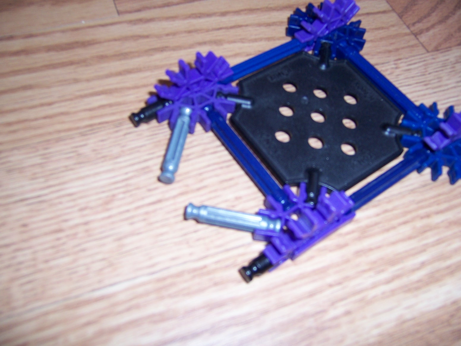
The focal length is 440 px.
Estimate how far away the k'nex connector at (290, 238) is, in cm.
15.0
